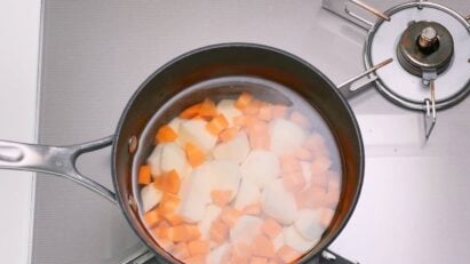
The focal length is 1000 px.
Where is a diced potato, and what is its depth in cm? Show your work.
Location: (194, 196)
Edges: (189, 222), (201, 166)
Size in pixels = √((201 - 189)² + (222 - 166)²) = 57 px
Physical size ≈ 4.4 cm
Depth = focal length × physical size / size in pixels = 1000 × 4.4 / 57 = 77.2 cm
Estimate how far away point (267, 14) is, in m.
0.876
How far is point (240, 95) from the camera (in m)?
0.795
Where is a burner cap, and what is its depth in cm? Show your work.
Location: (424, 48)
Edges: (398, 58), (452, 38)
Size in pixels = √((452 - 398)² + (58 - 38)²) = 58 px
Physical size ≈ 4.8 cm
Depth = focal length × physical size / size in pixels = 1000 × 4.8 / 58 = 82.8 cm
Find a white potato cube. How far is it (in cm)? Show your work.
Location: (279, 202)
Edges: (269, 184), (291, 223)
Size in pixels = √((291 - 269)² + (223 - 184)²) = 45 px
Physical size ≈ 3.4 cm
Depth = focal length × physical size / size in pixels = 1000 × 3.4 / 45 = 75.6 cm
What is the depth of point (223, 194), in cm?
76.4
